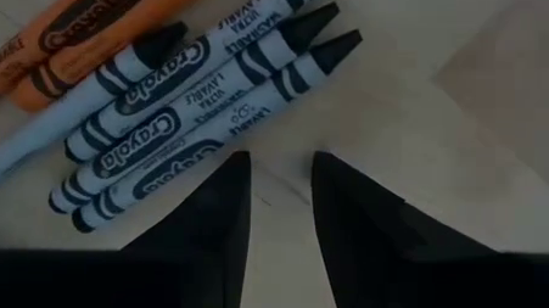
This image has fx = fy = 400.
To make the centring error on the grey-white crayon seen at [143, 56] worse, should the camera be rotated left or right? Right
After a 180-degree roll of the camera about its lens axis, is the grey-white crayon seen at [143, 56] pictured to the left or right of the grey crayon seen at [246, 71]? Right
